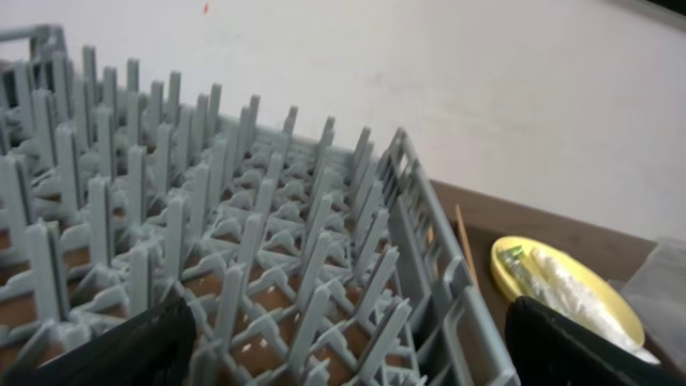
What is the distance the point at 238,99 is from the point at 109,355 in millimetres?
560

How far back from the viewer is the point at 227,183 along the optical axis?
1.337ft

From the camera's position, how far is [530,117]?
0.601 metres

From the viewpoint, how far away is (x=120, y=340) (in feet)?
0.222

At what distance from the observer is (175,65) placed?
54.7cm

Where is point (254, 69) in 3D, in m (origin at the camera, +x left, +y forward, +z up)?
(0.145, 0.552, 0.198)

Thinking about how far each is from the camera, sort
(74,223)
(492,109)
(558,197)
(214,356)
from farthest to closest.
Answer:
(558,197) > (492,109) > (74,223) > (214,356)

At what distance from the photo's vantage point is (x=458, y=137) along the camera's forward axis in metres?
0.616

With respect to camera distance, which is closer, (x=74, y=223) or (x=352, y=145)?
(x=74, y=223)

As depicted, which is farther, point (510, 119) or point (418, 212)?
point (510, 119)

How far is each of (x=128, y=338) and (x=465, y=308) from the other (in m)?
0.219

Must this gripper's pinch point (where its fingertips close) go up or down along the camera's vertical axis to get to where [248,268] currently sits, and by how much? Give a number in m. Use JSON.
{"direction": "down", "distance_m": 0.023}

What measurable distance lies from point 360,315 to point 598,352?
249mm

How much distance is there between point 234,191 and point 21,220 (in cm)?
19.0

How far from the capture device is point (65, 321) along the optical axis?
226mm

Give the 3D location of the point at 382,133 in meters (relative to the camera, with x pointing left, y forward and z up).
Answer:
(-0.064, 0.609, 0.104)

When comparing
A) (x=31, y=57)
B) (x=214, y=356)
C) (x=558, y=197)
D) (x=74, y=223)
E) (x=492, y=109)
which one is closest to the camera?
(x=214, y=356)

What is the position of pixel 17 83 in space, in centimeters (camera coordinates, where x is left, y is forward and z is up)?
(34.5, 36.3, 11.6)

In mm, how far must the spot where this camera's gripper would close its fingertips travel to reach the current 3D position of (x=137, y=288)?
166

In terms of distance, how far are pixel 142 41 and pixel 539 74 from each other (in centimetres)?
63.3

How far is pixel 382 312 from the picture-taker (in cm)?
32.3

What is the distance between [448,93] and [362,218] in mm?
315

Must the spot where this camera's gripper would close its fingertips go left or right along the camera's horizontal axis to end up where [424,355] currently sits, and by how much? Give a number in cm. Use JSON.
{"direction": "right", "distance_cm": 6.4}

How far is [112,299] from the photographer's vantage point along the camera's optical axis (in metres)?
0.244

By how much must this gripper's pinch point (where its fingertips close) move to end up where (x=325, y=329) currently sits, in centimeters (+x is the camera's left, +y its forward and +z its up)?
(1.5, 18.2, -7.5)

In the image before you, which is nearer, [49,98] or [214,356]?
[214,356]

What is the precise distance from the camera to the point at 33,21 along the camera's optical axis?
51.4cm
